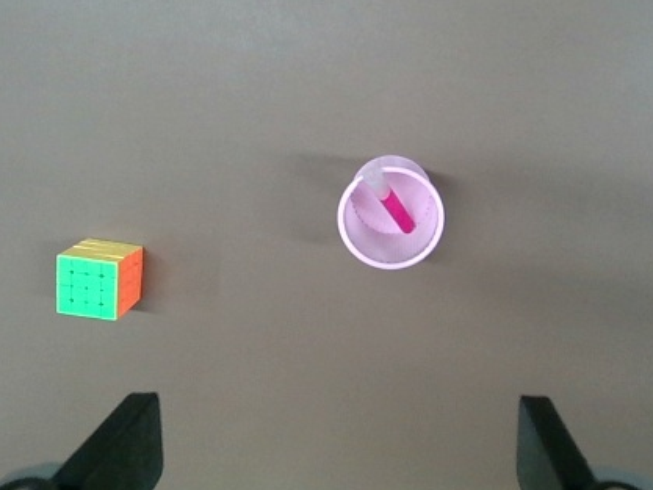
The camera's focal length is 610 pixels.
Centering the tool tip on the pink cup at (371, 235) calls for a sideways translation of 3 millimeters to the right.
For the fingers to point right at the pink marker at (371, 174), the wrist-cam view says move up.
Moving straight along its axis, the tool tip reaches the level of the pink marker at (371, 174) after 373 millimeters.
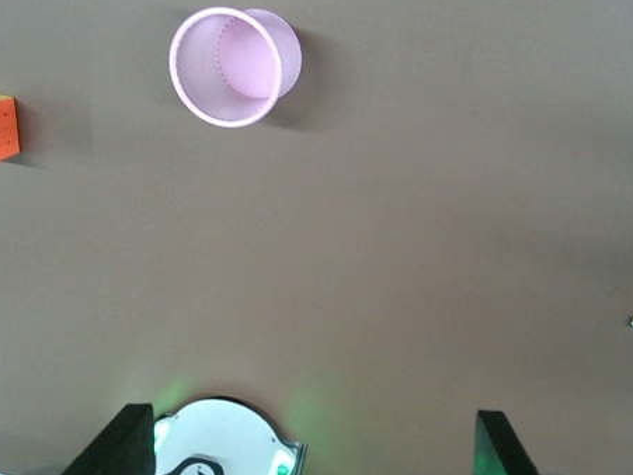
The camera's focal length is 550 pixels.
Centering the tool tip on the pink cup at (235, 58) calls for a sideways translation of 96 millimeters to the left.
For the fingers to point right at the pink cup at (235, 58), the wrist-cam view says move up.
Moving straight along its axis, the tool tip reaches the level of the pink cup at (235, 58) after 357 millimeters.
